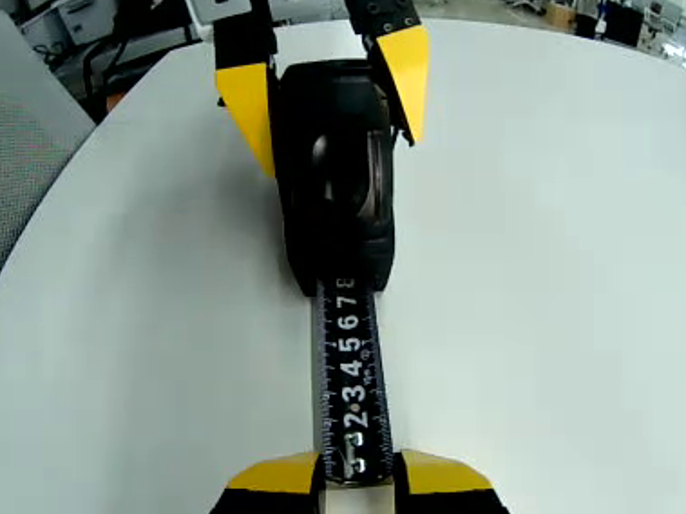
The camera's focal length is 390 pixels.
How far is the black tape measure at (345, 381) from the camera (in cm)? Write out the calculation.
Real span ≈ 2.3 cm
Edge pixels: (318, 385), (383, 378)
Span in pixels = √((383 − 318)² + (385 − 378)²) = 65 px
Depth = focal length × real span / span in pixels = 390 × 2.3 / 65 = 13.8 cm
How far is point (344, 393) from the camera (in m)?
0.128
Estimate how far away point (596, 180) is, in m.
0.221
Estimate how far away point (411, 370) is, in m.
0.145
